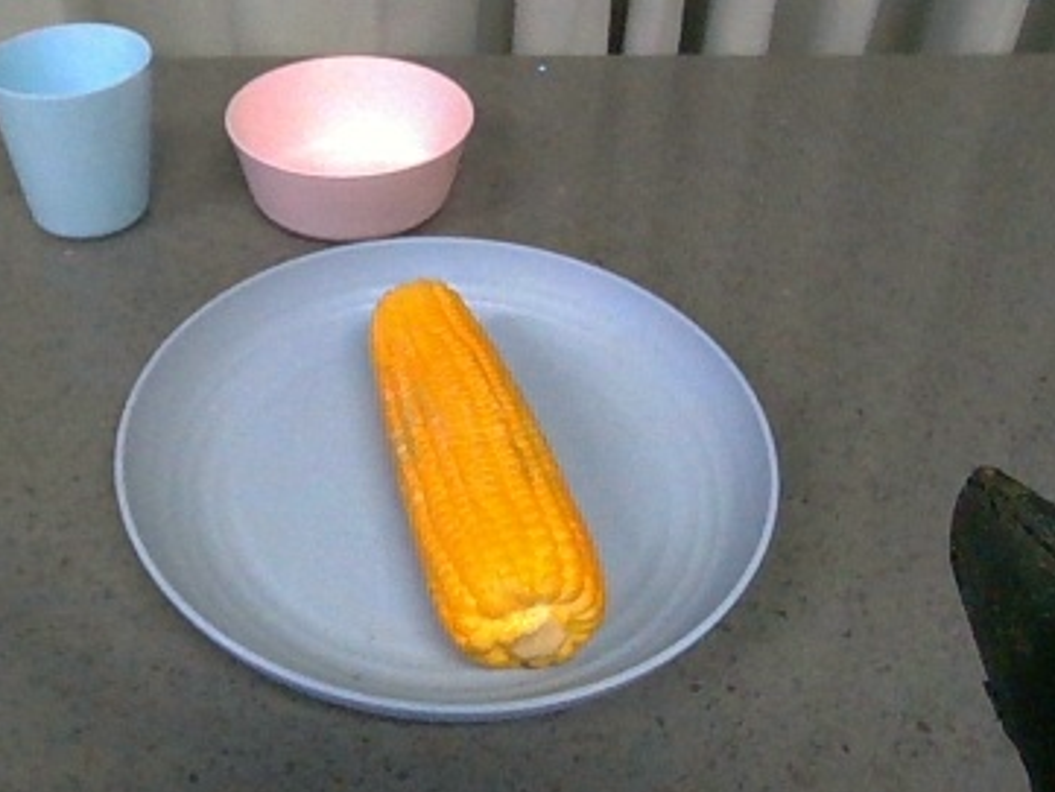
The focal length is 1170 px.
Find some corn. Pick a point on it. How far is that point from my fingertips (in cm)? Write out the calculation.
Where the fingertips would meet: pixel (463, 506), depth ≈ 10.0 cm
Corn: pixel (504, 545), depth ≈ 33.1 cm
Forward = object depth - fingertip depth = 33.1 - 10.0 = 23.1 cm
Right of the fingertips ≈ 3.0 cm
Down from the fingertips ≈ 6.3 cm
Distance = sqrt(forward^2 + right^2 + down^2) = sqrt(23.1^2 + 3.0^2 + 6.3^2) = 24.1 cm
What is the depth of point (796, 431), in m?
0.43
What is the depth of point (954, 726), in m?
0.33
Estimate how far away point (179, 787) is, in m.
0.32
